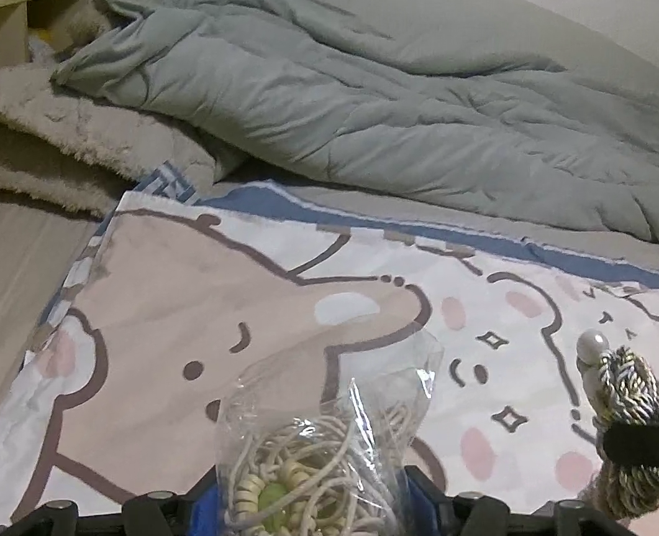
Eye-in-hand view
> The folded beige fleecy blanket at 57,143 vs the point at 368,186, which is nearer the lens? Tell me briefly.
The folded beige fleecy blanket at 57,143 is closer.
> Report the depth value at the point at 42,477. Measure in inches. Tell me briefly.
Around 9.8 inches.
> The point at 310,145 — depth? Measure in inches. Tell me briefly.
Its depth is about 26.5 inches.
